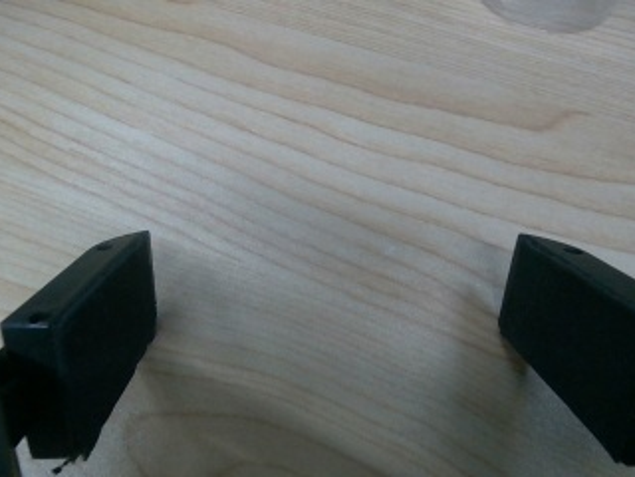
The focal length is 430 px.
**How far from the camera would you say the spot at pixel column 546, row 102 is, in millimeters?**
138 mm

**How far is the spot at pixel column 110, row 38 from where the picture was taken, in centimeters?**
14.2 cm

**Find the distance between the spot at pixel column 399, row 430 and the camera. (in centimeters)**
9.2 cm

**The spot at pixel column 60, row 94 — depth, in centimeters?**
13.0 cm

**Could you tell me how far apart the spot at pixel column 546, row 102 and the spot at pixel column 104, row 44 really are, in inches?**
5.7 in

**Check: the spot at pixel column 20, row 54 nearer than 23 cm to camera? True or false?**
True

